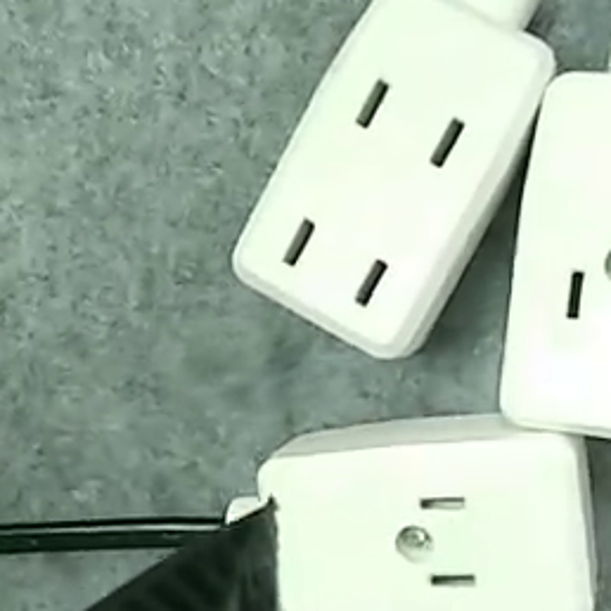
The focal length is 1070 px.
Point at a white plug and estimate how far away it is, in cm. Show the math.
Location: (380, 197)
Edges: (313, 95), (501, 195)
Apparent span = √((501 - 313)² + (195 - 95)²) = 213 px
Real span ≈ 2.9 cm
Distance from the camera = focal length × real span / apparent span = 1070 × 2.9 / 213 = 14.6 cm
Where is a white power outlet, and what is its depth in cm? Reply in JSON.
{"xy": [439, 524], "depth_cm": 15.5}
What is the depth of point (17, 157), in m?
0.19
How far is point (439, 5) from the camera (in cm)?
14.3
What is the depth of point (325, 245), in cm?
15.0
